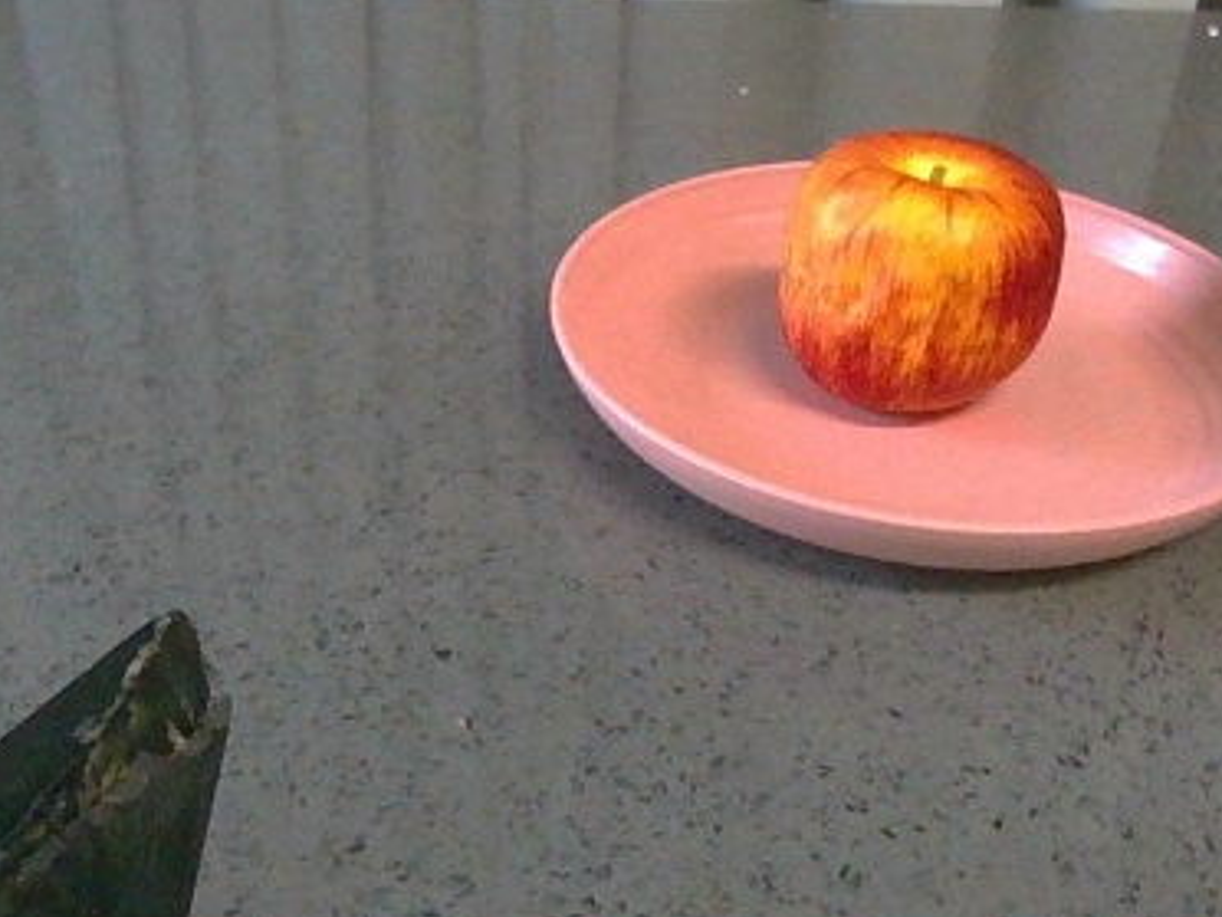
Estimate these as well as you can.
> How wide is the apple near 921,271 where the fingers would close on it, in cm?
6.6 cm
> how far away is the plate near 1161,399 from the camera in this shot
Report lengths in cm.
34.8 cm
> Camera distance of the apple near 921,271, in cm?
30.4 cm
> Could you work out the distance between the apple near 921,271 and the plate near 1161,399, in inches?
3.6 in
